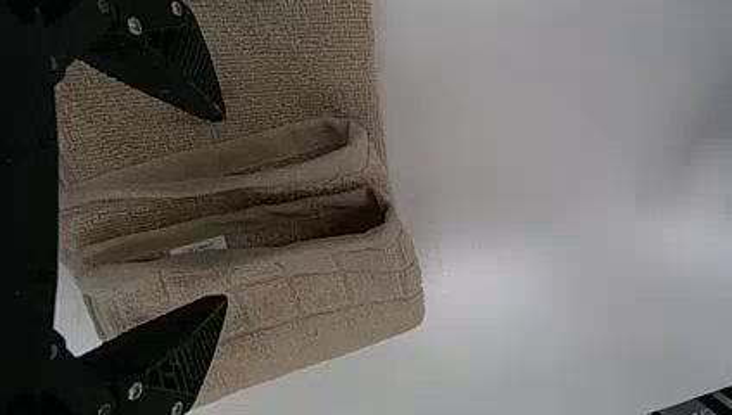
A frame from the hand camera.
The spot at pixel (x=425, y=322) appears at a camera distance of 0.296 metres.
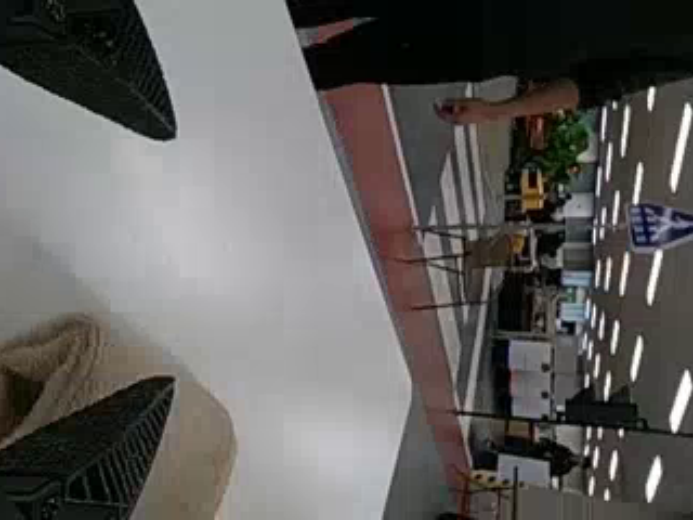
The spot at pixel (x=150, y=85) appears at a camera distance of 0.158 metres.
